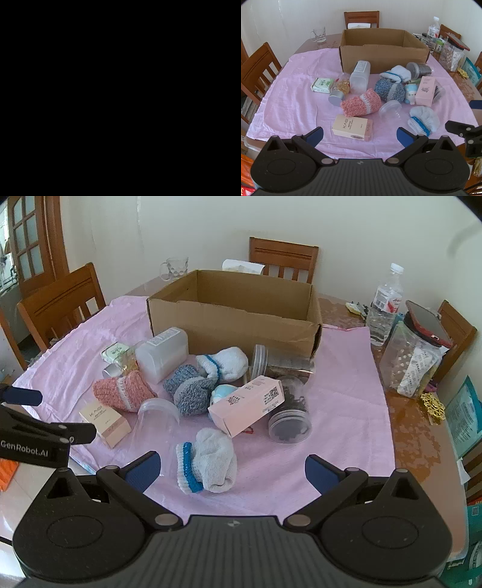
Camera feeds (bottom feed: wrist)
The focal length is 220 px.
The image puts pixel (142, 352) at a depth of 312 mm.
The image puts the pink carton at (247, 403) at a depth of 237 mm.
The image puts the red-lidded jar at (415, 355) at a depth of 307 mm.
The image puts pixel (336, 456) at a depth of 266 mm.
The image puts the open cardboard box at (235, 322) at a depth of 324 mm.
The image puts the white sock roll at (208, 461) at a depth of 215 mm.
